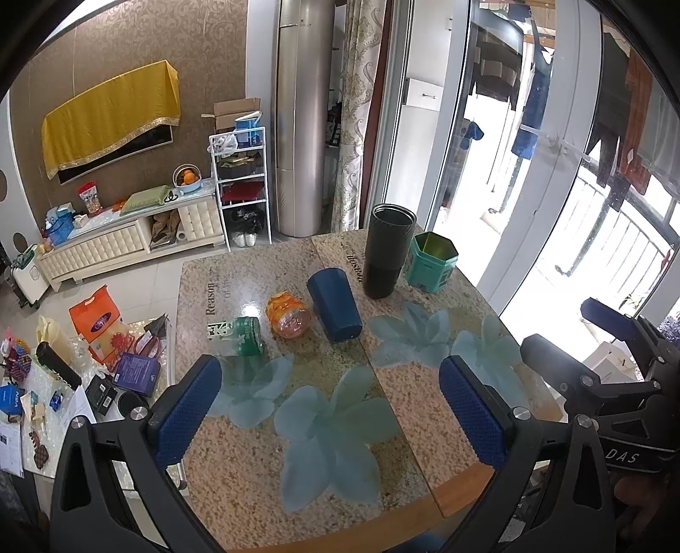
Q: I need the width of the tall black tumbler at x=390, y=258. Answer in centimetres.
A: Around 7.0 cm across.
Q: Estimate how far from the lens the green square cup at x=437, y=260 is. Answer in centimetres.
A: About 47.7 cm from the camera.
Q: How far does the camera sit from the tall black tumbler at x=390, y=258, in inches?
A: Estimated at 16.8 in.
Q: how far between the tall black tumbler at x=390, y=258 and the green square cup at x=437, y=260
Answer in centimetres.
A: About 11.8 cm apart.
